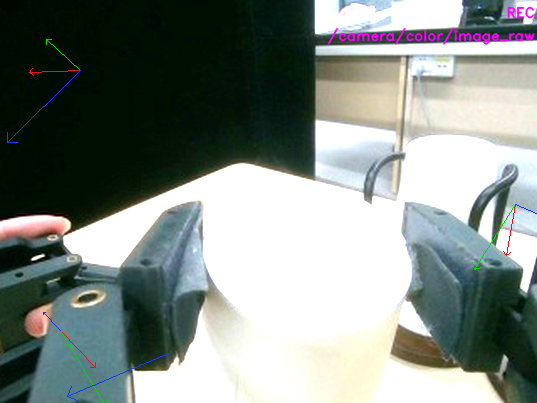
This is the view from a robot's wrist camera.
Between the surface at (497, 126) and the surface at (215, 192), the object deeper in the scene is the surface at (497, 126).
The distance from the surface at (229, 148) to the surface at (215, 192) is 34 inches.
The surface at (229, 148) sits 55 inches from the camera.
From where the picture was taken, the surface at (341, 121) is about 79 inches away.
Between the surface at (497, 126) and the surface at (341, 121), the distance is 30 inches.
